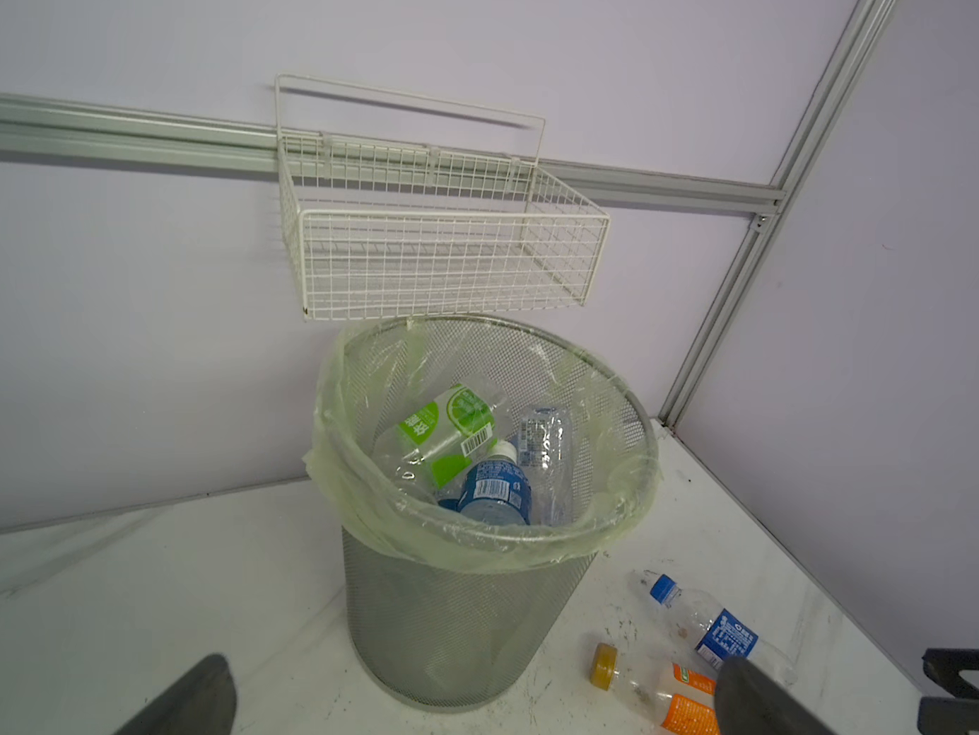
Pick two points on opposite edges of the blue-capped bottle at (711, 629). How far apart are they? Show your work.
Actual size ≈ 5.6 cm
Edges: (696, 652), (726, 610)
Apparent size = √((726 - 696)² + (652 - 610)²) = 52 px
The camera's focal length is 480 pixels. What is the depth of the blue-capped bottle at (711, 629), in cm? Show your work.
Depth = focal length · actual size / apparent size = 480 · 5.6 / 52 = 51.7 cm
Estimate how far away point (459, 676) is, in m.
0.42
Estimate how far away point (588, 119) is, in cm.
53.7
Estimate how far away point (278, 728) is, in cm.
43.0
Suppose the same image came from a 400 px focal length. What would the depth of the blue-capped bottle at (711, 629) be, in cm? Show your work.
Depth = focal length · actual size / apparent size = 400 · 5.6 / 52 = 43.1 cm
